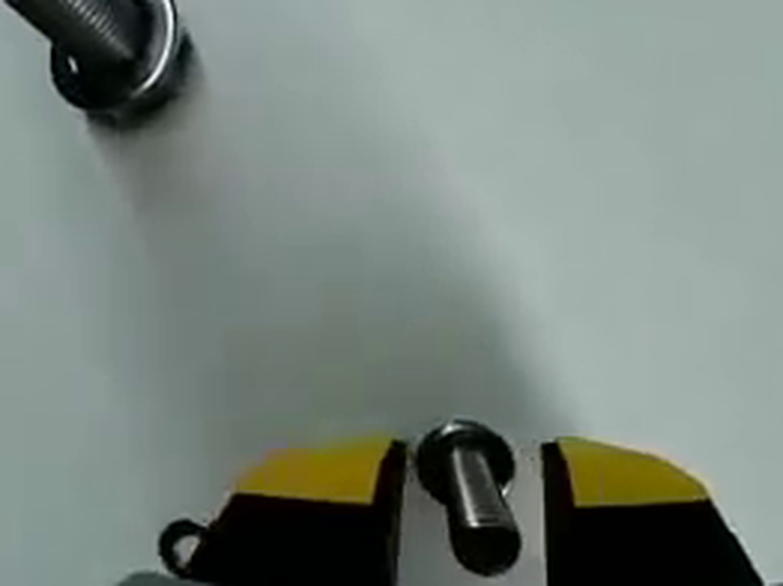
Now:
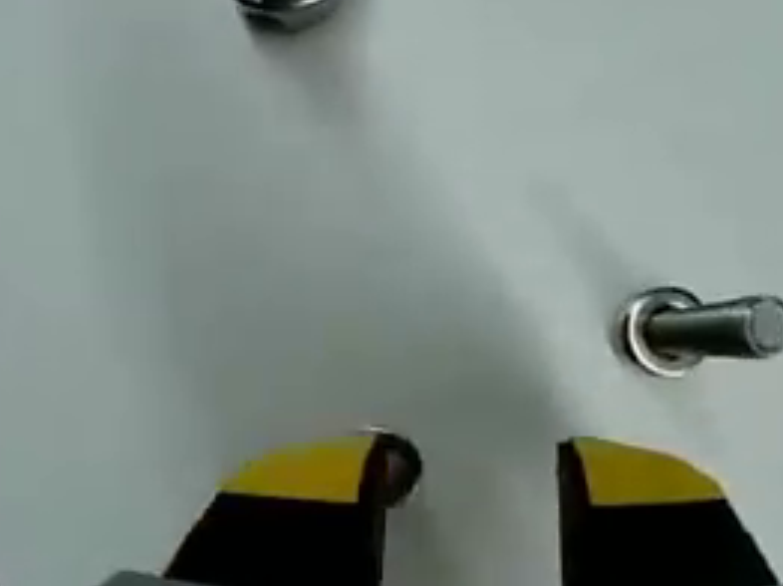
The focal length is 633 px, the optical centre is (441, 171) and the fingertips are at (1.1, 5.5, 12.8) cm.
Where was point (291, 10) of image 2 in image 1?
[122, 100]
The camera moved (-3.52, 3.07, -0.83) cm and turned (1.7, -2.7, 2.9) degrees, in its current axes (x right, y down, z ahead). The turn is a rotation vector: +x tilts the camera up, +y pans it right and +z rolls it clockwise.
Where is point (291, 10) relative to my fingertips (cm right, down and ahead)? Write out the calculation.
Match in image 1: (122, 100)
Lens distortion: too large to triangulate
Estimated depth ≈ 15.1 cm
Right of the camera ≈ -3.7 cm
Down from the camera ≈ -4.0 cm
Offset = (right, down, depth) - fingertips = (-3.7, -4.0, 15.1) - (1.1, 5.5, 12.8) = (-4.8, -9.5, 2.3) cm
Would closing now pinch that exact spot? no
